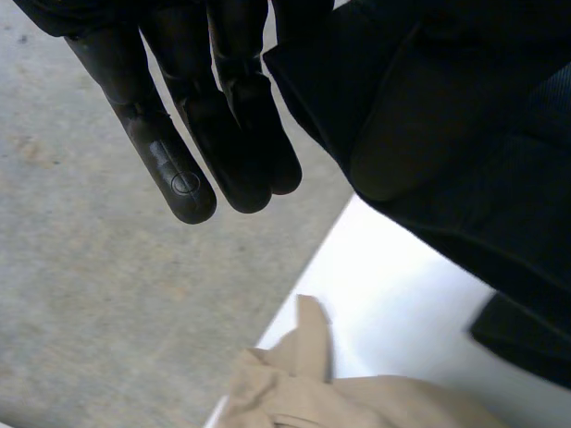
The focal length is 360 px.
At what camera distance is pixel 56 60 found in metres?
0.477

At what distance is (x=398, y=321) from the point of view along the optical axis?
0.961 feet

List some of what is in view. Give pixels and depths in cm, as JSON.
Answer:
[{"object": "beige garment", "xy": [363, 402], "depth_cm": 22.2}]

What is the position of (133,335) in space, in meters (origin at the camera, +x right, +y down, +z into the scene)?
(-0.216, 0.173, 0.515)

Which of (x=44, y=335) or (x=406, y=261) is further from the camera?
(x=44, y=335)

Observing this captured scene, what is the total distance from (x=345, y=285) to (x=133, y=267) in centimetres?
29.8

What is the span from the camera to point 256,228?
546mm

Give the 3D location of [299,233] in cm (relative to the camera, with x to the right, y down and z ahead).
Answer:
(2.2, 3.0, 56.1)

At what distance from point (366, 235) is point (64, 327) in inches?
16.75

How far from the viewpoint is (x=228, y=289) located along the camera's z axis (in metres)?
0.541

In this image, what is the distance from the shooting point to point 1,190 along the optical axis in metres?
0.470

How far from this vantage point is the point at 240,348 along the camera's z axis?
55.0 cm

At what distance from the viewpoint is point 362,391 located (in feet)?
0.791

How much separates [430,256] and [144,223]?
38.1cm

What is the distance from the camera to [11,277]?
18.82 inches

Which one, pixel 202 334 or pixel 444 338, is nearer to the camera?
pixel 444 338

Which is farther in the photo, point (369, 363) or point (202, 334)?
point (202, 334)

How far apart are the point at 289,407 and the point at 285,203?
1.083ft
